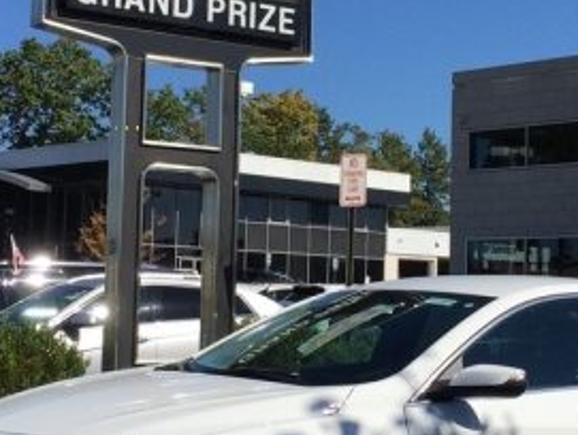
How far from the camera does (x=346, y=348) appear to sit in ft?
19.3

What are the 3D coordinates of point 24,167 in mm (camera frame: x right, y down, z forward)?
(-10404, -1980, 52126)

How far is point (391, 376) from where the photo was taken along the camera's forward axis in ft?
17.8

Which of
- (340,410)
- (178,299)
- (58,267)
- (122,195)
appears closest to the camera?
(340,410)

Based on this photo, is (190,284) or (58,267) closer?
(190,284)

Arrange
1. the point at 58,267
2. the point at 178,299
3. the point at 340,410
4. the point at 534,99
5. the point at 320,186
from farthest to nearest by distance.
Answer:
the point at 320,186
the point at 534,99
the point at 58,267
the point at 178,299
the point at 340,410

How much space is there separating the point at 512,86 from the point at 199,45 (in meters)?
25.6

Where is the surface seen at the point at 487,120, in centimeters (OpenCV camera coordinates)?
(569, -279, 3711)

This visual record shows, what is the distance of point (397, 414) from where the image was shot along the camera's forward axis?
5268mm

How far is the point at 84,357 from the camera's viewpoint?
1247cm

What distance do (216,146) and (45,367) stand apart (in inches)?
98.7

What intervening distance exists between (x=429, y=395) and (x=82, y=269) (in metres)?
11.7

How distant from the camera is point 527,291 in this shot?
5.99 m

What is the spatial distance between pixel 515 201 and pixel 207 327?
25482 millimetres

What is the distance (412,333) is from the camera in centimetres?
581

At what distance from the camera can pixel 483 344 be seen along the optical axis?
5710mm

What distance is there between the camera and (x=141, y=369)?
647 centimetres

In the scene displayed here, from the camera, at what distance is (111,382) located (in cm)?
589

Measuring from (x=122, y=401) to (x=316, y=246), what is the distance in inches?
1930

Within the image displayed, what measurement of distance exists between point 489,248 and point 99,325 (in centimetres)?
2473

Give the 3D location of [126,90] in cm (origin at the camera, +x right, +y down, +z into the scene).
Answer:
(-141, -111, 1145)

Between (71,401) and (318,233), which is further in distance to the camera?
(318,233)
